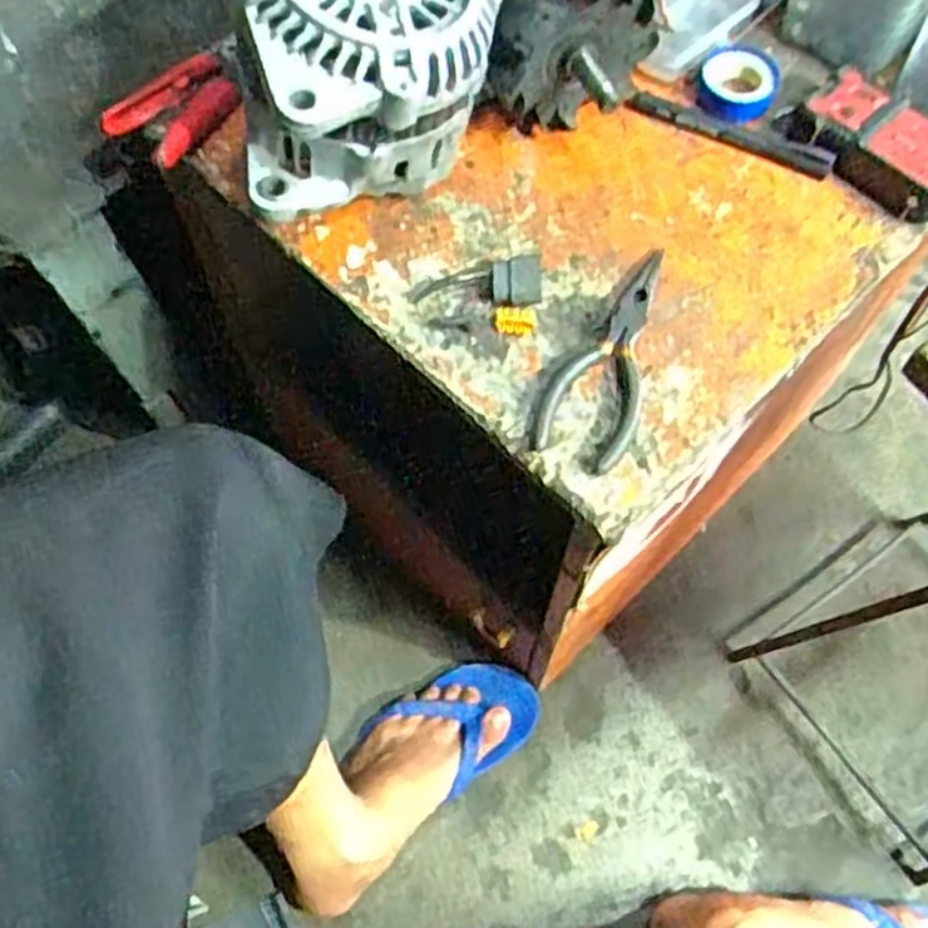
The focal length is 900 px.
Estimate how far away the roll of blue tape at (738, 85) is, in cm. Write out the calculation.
Edges: (696, 82), (780, 82)
Physical size parallel to the image plane ≈ 5.5 cm
Size in pixels = 780 − 696 = 84 px
Distance from the camera = focal length × physical size ÷ size in pixels = 900 × 5.5 ÷ 84 = 58.9 cm
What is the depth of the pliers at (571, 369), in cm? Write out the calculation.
Edges: (662, 252), (591, 469)
Physical size parallel to the image plane ≈ 12.9 cm
Size in pixels = √((662 − 591)² + (469 − 252)²) = 228 px
Distance from the camera = focal length × physical size ÷ size in pixels = 900 × 12.9 ÷ 228 = 50.9 cm
